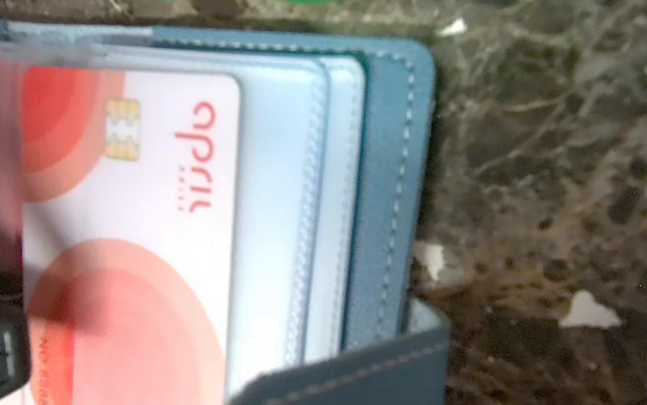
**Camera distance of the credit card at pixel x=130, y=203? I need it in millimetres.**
I'd say 104 mm.

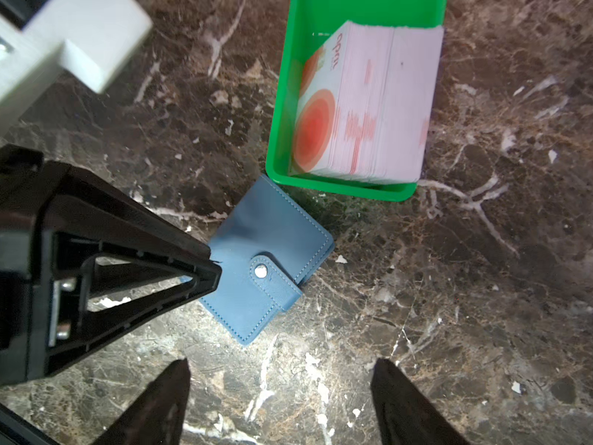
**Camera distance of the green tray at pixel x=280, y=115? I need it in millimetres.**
I'd say 169 mm.

